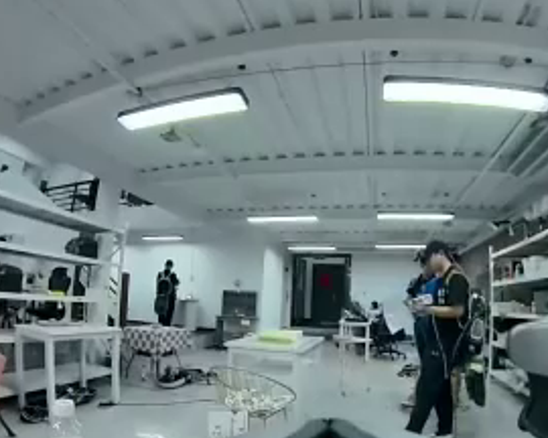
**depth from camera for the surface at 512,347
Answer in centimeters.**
About 11.4 centimeters

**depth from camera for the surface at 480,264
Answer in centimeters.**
About 431.3 centimeters

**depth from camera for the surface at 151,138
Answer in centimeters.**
About 361.3 centimeters

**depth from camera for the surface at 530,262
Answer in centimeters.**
About 262.9 centimeters

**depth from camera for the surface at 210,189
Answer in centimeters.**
About 484.8 centimeters

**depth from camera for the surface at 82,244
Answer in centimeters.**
About 329.2 centimeters

